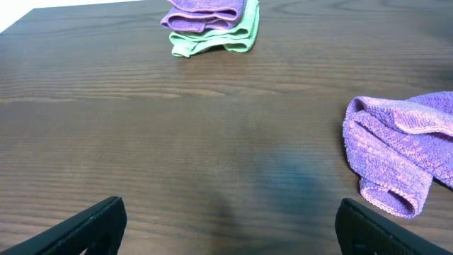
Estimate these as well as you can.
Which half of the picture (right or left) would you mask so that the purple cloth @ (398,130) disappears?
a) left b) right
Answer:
b)
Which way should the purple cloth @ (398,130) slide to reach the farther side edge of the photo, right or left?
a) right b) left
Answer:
b)
